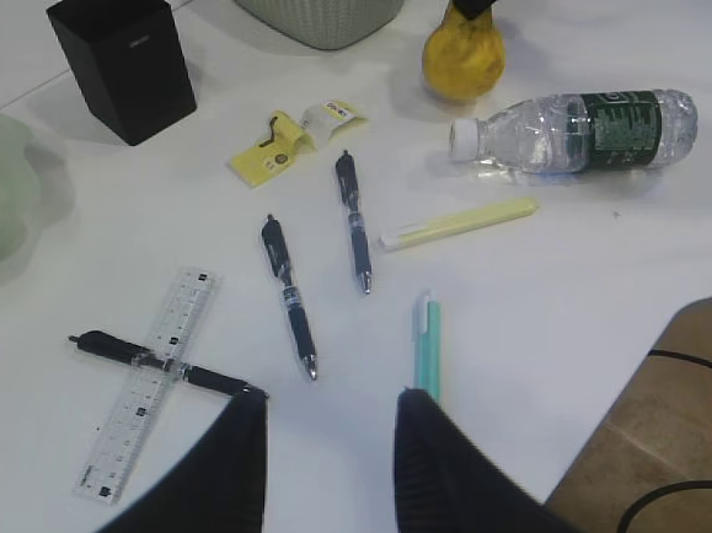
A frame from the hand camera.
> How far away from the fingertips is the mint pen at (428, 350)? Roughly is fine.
11 inches
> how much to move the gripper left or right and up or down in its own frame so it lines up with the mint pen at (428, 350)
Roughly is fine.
right by 3 inches / down by 5 inches
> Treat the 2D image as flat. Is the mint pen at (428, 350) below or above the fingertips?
above
